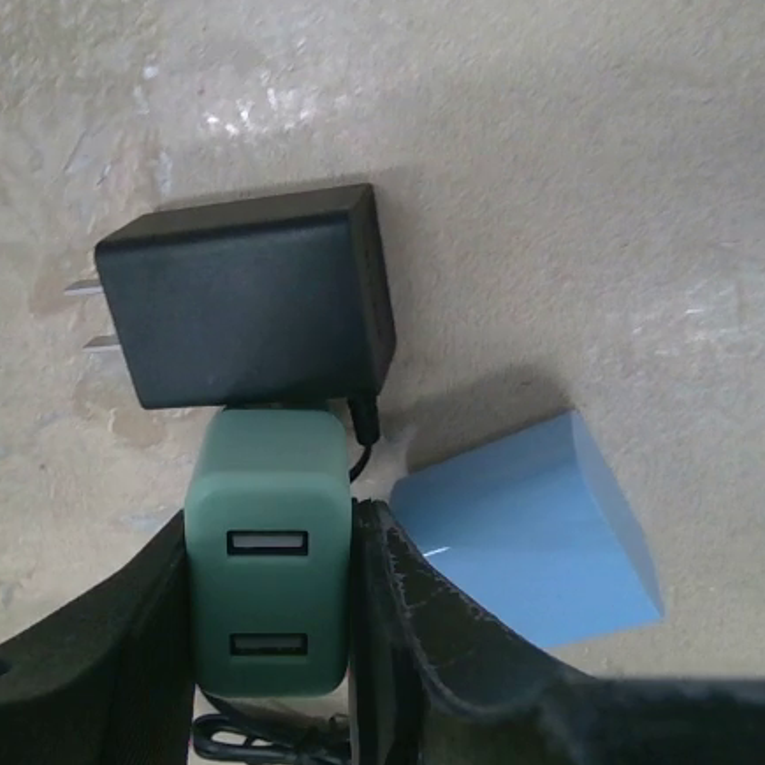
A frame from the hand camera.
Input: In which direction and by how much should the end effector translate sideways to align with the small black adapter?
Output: left: 7 millimeters
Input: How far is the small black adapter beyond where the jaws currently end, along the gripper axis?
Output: 18 millimeters
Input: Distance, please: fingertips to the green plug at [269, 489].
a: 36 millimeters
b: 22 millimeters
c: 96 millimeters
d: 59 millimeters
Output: a
